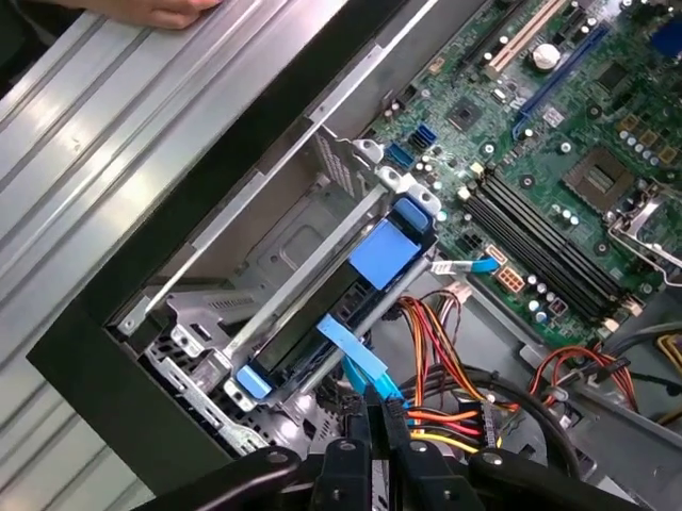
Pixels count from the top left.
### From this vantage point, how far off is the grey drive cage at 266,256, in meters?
The grey drive cage at 266,256 sits about 0.355 m away.

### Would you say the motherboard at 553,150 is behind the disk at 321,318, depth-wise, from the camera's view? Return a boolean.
true

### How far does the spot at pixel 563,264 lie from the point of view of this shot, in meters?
0.319 m.

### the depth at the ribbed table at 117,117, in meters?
0.375 m from the camera.

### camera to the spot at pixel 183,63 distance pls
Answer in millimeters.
Looks like 373 mm.

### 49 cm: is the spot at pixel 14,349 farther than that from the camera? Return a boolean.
false

